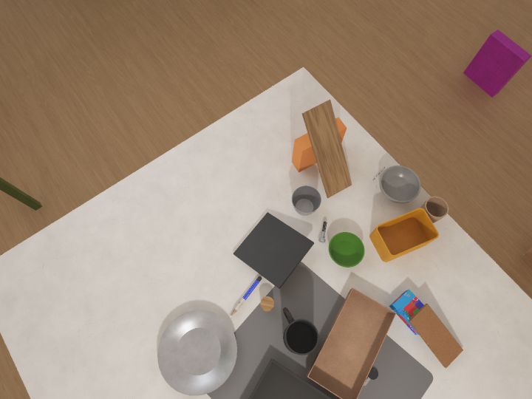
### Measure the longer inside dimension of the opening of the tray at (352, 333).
9in

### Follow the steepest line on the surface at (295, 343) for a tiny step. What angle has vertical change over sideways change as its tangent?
0°

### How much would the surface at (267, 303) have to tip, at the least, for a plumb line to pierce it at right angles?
0°

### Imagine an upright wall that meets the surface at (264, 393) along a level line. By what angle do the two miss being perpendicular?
0°

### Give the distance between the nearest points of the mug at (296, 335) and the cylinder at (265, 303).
1in

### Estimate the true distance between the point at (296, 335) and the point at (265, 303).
4in

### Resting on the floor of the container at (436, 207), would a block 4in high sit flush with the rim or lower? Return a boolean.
false

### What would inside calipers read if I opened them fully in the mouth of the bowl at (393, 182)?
4in

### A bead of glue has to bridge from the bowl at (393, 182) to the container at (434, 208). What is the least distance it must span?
1in

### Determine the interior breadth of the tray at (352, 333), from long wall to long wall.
4in

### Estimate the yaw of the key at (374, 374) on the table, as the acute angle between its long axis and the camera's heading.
24°

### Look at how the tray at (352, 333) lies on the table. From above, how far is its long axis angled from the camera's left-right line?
59°

